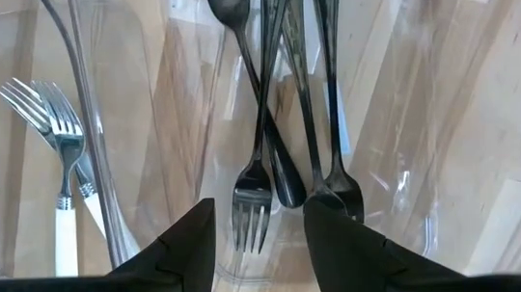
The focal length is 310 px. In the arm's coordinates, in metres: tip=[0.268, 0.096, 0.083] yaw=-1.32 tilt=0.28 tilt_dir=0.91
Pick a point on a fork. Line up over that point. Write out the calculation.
Fork: at (253, 195)
Where the gripper would land: (280, 168)
Gap right in the image ≈ -0.016 m
Gap up in the image ≈ -0.018 m
Image right, in the arm's axes = (cos(yaw), sin(yaw)) = (cos(-1.32), sin(-1.32)) = (0.248, -0.969)
Image up, in the arm's axes = (-sin(yaw), cos(yaw)) = (0.969, 0.248)
Move = gap right * image right + gap up * image up = -0.016 * (0.248, -0.969) + (-0.018) * (0.969, 0.248) = (-0.021, 0.011) m
New position = tip + move = (0.268, 0.096) + (-0.021, 0.011) = (0.247, 0.107) m
Length of the move = sqrt((-0.021)^2 + 0.011^2) = 0.024 m
Already lined up (within 0.02 m)? 0.024 >= 0.02, so no
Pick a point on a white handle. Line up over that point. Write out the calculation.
White handle: at (66, 243)
Where the gripper would land: (280, 168)
Gap right in the image ≈ -0.157 m
Gap up in the image ≈ -0.063 m
Image right, in the arm's axes = (cos(yaw), sin(yaw)) = (cos(-1.32), sin(-1.32)) = (0.248, -0.969)
Image up, in the arm's axes = (-sin(yaw), cos(yaw)) = (0.969, 0.248)
Move = gap right * image right + gap up * image up = -0.157 * (0.248, -0.969) + (-0.063) * (0.969, 0.248) = (-0.100, 0.137) m
New position = tip + move = (0.268, 0.096) + (-0.100, 0.137) = (0.168, 0.233) m
Length of the move = sqrt((-0.100)^2 + 0.137^2) = 0.170 m
Already lined up (within 0.02 m)? 0.170 >= 0.02, so no
